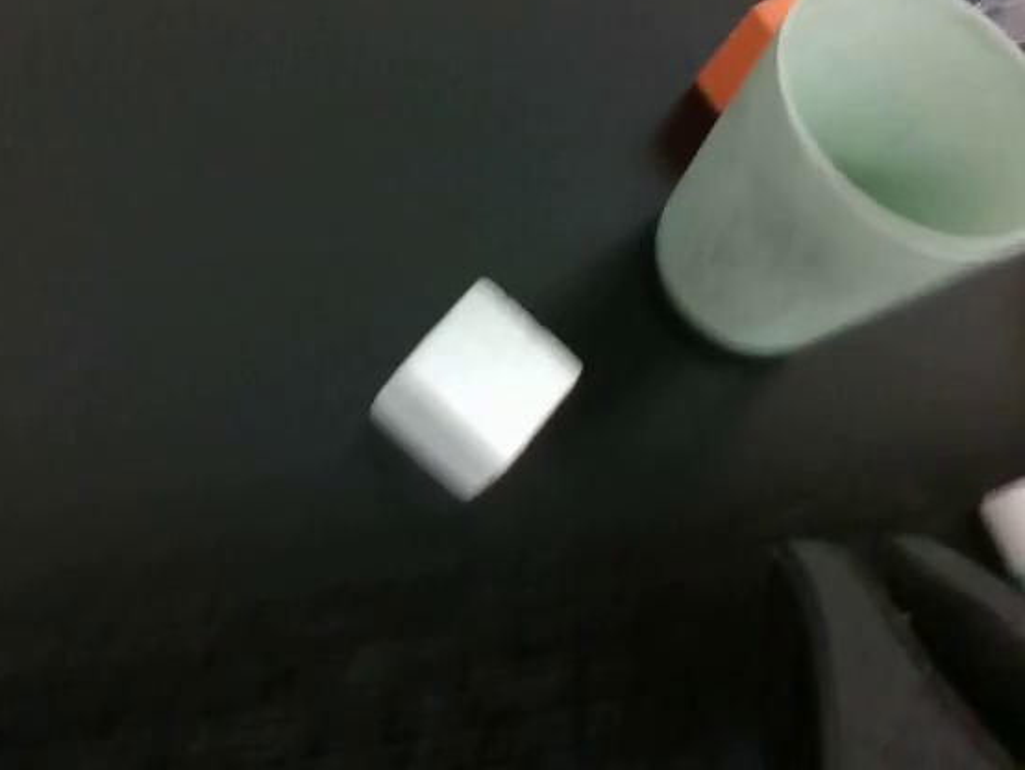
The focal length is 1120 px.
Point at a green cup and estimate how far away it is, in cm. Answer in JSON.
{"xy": [822, 197], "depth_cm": 26.1}
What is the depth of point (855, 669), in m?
0.087
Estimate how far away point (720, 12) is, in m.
0.406
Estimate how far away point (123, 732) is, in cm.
25.1
